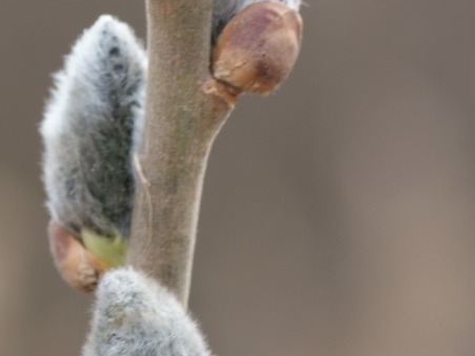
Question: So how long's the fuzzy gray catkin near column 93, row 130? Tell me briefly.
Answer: 1.8 cm or so.

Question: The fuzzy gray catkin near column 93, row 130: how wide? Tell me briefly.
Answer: The fuzzy gray catkin near column 93, row 130: about 0.8 cm.

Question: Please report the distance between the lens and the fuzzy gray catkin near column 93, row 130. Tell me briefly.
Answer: About 12.9 cm.

